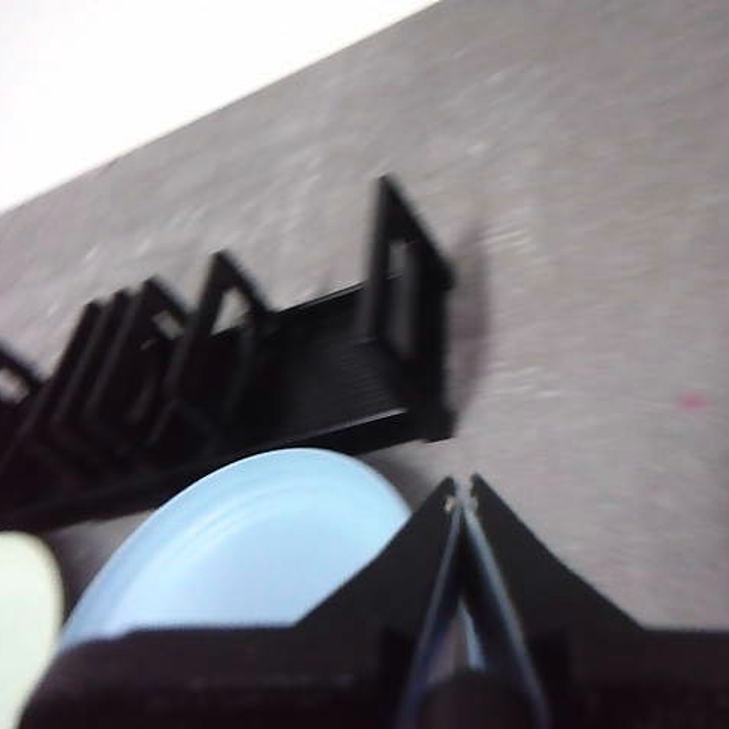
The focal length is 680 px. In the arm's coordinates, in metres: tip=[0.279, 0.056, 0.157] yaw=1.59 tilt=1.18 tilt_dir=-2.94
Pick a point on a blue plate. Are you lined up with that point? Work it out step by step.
Blue plate: at (249, 547)
Spot straight below the gripper: (629, 718)
Offset right in the picture ≈ -0.174 m
Offset up in the picture ≈ 0.097 m
Picture right, in the arm's axes = (cos(yaw), sin(yaw)) = (cos(1.59), sin(1.59)) = (-0.019, 1.000)
Picture up, in the arm's axes = (-sin(yaw), cos(yaw)) = (-1.000, -0.019)
Move = offset right × picture right + offset up × picture up = -0.174 × (-0.019, 1.000) + 0.097 × (-1.000, -0.019) = (-0.094, -0.176) m
New position = tip + move = (0.279, 0.056) + (-0.094, -0.176) = (0.185, -0.120) m
Length of the move = √((-0.094)² + (-0.176)²) = 0.200 m
Lined up (within 0.02 m)? 0.200 ≥ 0.02, so no
